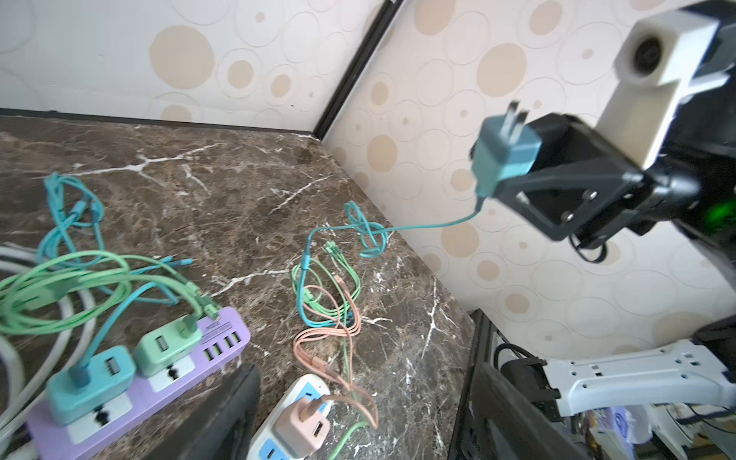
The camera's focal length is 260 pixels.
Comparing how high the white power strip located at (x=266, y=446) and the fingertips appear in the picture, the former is lower.
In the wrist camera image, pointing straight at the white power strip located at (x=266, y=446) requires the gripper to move down.
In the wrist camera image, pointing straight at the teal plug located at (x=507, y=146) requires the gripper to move up.
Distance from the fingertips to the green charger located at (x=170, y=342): 8 inches.
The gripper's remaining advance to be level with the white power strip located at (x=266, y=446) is 3 inches.
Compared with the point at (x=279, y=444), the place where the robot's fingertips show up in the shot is higher.
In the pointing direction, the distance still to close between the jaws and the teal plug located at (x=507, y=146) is 4 inches.
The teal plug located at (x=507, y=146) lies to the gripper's right.
